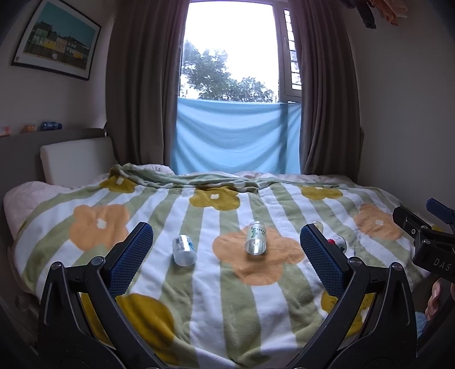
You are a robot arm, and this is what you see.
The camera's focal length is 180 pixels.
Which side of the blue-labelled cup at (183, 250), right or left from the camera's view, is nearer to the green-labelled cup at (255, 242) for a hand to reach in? Right
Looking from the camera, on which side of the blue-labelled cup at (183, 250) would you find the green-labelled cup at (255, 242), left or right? Right
